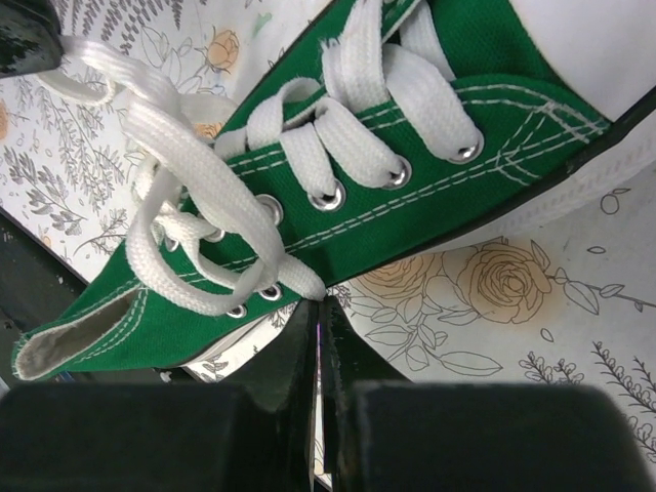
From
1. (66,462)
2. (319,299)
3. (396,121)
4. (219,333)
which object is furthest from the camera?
(219,333)

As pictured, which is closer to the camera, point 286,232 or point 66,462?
point 66,462

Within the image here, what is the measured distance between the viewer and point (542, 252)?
0.451ft

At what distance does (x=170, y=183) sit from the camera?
0.113 metres

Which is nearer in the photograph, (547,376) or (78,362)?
(547,376)

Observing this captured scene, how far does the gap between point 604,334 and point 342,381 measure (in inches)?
3.76

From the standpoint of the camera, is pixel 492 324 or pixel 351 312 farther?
pixel 351 312

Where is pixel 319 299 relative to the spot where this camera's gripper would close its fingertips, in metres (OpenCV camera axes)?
(0.000, -0.003, -0.013)

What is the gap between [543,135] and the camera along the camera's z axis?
0.323 feet

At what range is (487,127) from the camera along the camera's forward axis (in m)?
0.099

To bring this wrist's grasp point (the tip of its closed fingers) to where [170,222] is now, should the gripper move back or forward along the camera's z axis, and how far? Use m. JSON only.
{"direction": "back", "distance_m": 0.029}

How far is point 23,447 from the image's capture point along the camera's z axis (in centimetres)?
3.1

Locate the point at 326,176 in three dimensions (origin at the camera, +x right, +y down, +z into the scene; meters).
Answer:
(0.000, -0.017, 0.108)

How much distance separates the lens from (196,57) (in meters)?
0.207

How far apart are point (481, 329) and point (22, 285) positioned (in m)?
0.327

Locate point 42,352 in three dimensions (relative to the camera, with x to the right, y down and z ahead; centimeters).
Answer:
(-11.2, 4.2, 17.0)

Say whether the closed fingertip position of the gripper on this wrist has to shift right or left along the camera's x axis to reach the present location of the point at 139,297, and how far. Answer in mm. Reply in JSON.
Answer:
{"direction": "left", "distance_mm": 59}

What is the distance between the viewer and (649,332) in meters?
0.125

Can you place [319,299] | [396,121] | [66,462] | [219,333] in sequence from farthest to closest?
[219,333] > [319,299] > [396,121] > [66,462]

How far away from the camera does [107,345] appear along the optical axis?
0.160 meters

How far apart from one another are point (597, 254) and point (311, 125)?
91 mm

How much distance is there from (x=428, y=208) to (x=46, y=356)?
0.156 metres

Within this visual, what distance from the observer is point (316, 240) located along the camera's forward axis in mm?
122

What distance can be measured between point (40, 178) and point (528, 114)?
0.310 metres

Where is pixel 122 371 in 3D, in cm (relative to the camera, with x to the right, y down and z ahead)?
(-12.3, 7.5, 26.2)

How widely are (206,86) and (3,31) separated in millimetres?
105

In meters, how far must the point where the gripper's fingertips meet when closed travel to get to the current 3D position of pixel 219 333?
0.041
